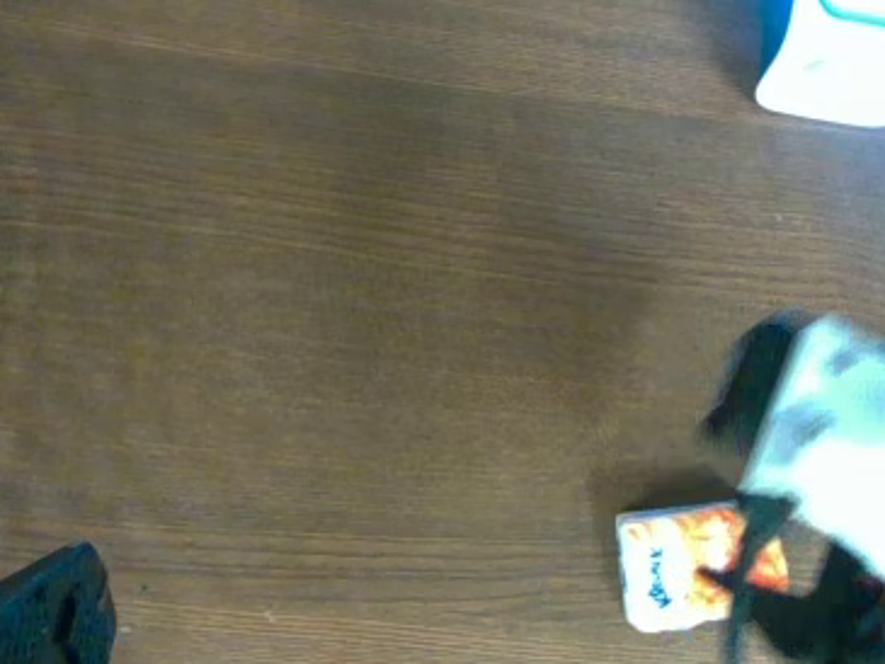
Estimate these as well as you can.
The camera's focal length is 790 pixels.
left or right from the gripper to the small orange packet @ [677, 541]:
Right.
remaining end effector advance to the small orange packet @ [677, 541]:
8.4 inches.
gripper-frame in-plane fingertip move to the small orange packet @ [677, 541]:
3.2 inches to the right, 7.5 inches down.
